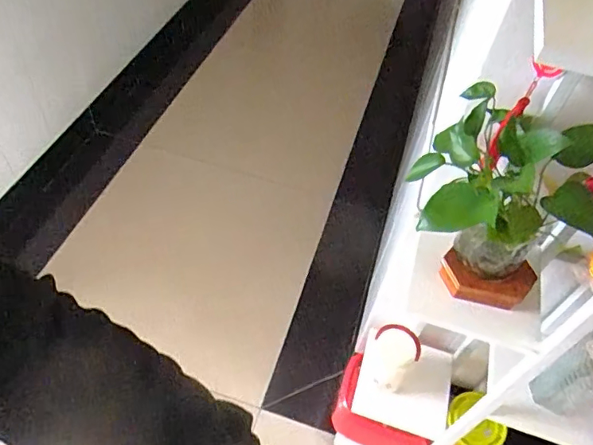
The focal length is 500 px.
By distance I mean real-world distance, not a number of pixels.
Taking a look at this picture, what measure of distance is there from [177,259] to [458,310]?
1885 mm

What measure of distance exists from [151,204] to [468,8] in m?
1.710

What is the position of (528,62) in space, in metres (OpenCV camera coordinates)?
(0.297, -0.205, 0.635)

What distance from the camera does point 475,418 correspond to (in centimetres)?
93.3

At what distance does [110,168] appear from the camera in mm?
1910

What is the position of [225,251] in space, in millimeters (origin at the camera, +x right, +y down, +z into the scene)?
(-309, 127, 2212)

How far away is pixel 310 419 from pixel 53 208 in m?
1.178

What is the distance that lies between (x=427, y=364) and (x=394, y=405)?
0.415 feet

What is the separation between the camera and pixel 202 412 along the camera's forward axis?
0.356 meters

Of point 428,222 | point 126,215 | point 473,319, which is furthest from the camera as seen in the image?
point 126,215

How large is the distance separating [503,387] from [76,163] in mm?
1593

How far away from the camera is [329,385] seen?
149.8 centimetres

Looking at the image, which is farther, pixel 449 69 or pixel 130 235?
pixel 130 235

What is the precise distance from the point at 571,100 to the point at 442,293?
13.18 inches

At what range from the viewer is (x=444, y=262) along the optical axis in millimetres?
775

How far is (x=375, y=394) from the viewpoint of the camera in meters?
1.133

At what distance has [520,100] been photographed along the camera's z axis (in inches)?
26.34

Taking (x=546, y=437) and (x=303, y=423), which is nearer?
(x=546, y=437)

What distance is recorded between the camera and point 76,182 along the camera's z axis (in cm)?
184.4

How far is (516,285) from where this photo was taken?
740 millimetres

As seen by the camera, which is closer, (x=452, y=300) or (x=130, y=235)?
(x=452, y=300)

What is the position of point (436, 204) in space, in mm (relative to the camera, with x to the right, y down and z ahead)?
(174, -23, 625)

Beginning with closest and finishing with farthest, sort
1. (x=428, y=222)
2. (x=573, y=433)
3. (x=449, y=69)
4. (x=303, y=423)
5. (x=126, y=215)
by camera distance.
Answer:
(x=428, y=222) → (x=573, y=433) → (x=449, y=69) → (x=303, y=423) → (x=126, y=215)
